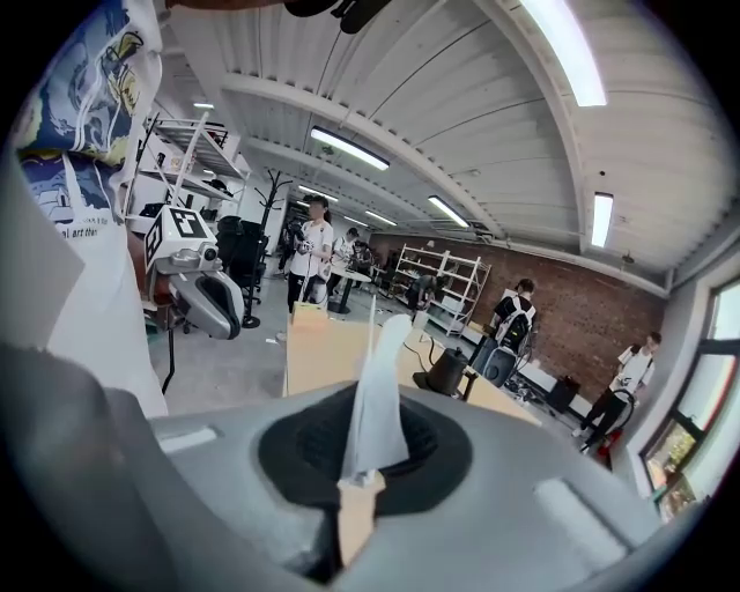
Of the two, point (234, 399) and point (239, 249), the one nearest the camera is point (234, 399).
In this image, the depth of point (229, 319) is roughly 0.161 m.
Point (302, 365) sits 0.549 m from the camera.
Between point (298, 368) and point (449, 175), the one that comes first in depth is point (298, 368).
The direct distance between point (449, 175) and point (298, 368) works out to 3.237 m.
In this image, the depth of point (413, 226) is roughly 5.355 m.
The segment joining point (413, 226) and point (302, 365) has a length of 5.640 m.
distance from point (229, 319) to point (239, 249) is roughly 2.149 m
